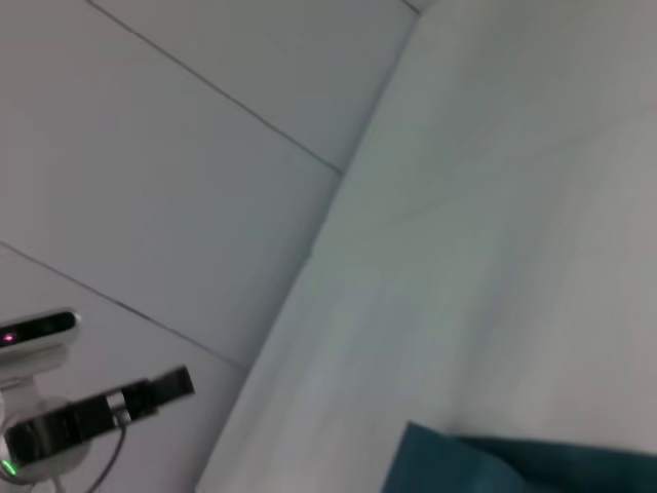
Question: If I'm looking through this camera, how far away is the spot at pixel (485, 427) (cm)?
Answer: ~44.1 cm

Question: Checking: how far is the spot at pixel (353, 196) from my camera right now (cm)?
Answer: ~99.6 cm

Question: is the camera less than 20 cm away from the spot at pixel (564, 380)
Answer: no

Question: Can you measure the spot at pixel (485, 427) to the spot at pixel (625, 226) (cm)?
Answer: ~17.0 cm

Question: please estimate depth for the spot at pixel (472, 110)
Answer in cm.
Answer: ~76.7 cm

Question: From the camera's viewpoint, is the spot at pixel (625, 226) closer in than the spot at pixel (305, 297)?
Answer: yes

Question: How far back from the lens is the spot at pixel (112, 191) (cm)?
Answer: ~96.6 cm

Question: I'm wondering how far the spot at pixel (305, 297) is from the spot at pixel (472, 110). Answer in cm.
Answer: ~36.8 cm

